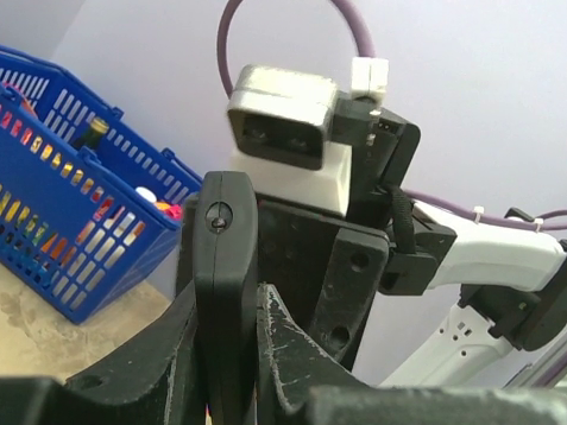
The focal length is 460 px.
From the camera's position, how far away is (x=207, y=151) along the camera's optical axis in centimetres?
82.1

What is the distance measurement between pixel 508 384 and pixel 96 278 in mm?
695

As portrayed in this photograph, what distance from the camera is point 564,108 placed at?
0.72 meters

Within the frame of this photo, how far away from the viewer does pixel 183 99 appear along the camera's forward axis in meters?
0.82

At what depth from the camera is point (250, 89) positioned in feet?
0.62

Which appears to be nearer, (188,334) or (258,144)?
(188,334)

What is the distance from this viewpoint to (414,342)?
0.83m

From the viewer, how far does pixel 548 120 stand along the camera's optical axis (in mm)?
724

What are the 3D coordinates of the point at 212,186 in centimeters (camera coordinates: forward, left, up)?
(10.3, 1.6, 0.6)

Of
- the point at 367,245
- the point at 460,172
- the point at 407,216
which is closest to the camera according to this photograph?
the point at 367,245

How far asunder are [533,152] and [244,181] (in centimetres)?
74.7

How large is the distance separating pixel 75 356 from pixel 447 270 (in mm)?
441

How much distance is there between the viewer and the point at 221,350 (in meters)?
0.10

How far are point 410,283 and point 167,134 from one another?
619mm

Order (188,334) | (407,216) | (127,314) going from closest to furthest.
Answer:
(188,334), (407,216), (127,314)

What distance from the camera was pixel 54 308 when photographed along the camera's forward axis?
594 mm

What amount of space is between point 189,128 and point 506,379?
70.3 cm

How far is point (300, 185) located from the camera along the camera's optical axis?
22.0 cm

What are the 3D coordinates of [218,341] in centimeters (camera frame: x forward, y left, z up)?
(9.8, 1.4, -2.8)

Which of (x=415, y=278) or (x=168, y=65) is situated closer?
(x=415, y=278)

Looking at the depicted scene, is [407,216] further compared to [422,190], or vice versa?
[422,190]

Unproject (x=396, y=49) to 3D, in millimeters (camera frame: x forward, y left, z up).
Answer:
(750, -180, 261)

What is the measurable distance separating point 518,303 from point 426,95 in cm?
38.6
